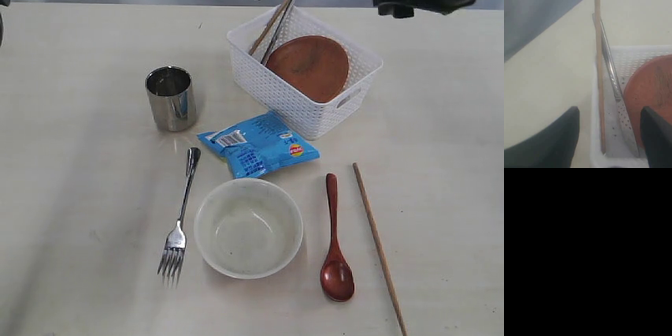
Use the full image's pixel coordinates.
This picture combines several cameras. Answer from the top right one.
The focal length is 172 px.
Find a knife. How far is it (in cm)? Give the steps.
Position in the image: (613, 84)
Endpoints: (601, 39), (634, 155)
Apparent size = sqrt((634 - 601)**2 + (155 - 39)**2) = 121 px
Physical size ~ 17.4 cm
Depth = focal length * physical size / apparent size = 172 * 17.4 / 121 = 24.7 cm
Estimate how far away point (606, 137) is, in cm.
26.9
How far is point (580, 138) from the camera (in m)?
0.267
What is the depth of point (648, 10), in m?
0.367
